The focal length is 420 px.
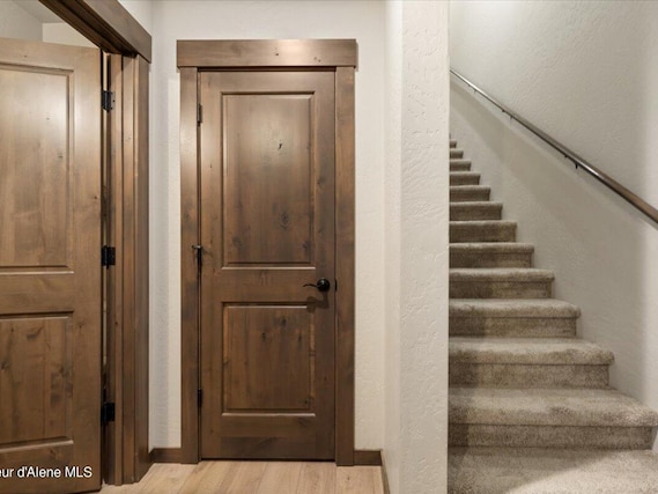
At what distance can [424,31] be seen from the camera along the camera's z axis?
1445mm

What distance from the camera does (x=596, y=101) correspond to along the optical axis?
2.29m

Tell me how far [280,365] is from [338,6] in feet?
6.46

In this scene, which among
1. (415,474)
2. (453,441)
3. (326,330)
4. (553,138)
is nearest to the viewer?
(415,474)

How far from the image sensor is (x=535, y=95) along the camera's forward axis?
288cm

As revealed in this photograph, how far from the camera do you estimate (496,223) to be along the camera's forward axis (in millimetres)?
3113

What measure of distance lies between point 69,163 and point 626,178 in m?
2.75

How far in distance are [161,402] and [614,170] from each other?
107 inches

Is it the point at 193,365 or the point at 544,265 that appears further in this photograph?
the point at 544,265

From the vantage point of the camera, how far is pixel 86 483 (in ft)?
6.79

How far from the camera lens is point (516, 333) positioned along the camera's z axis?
92.8 inches

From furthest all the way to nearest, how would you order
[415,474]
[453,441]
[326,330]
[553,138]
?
[553,138]
[326,330]
[453,441]
[415,474]

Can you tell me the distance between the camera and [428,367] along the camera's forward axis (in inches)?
58.0

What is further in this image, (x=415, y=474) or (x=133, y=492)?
(x=133, y=492)

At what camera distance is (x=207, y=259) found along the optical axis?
2.30m

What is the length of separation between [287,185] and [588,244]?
1.75 metres

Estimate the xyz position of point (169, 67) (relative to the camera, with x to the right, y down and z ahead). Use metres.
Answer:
(-0.87, -0.98, 2.32)

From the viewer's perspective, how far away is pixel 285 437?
7.42 ft

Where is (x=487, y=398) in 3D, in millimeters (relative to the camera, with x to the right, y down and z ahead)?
(763, 728, 1988)

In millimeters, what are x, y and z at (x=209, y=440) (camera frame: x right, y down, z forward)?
(-641, 1044, 2288)

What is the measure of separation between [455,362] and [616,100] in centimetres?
160

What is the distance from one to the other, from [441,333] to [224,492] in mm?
1357

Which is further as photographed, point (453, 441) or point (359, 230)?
point (359, 230)
